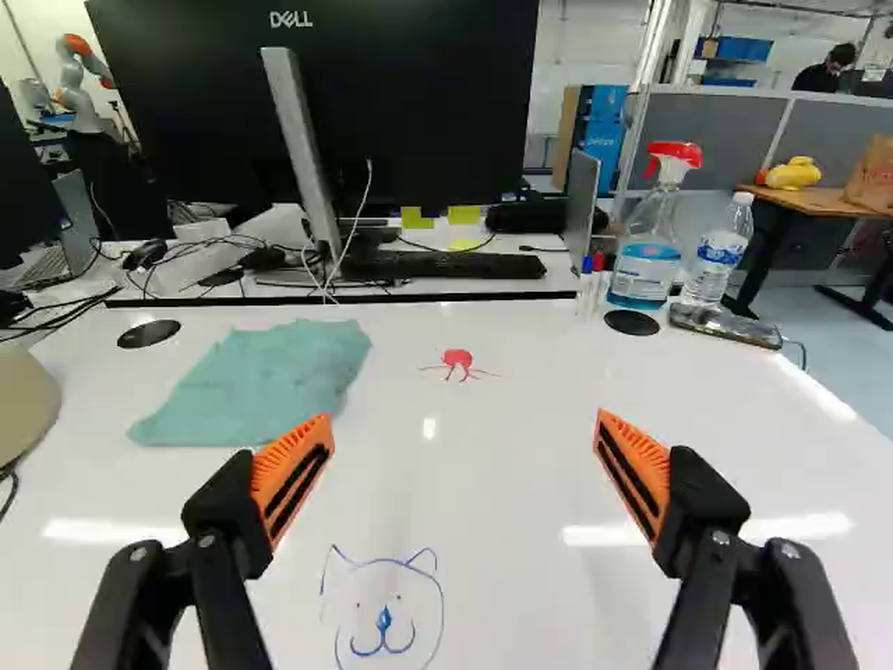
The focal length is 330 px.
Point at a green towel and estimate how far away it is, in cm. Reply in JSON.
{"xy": [261, 383], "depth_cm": 42.4}
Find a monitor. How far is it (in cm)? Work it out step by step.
Position in the image: (420, 83)
Edge pixels: (127, 108), (526, 108)
Size in pixels = 526 − 127 = 399 px
Actual size ≈ 69.5 cm
Depth = focal length × actual size ÷ size in pixels = 330 × 69.5 ÷ 399 = 57.5 cm
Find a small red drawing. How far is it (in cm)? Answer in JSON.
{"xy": [454, 356], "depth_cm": 50.3}
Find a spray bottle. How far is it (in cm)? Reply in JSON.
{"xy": [649, 257], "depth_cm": 57.1}
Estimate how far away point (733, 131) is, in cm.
183.4
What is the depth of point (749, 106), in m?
1.754
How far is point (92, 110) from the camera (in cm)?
270.6
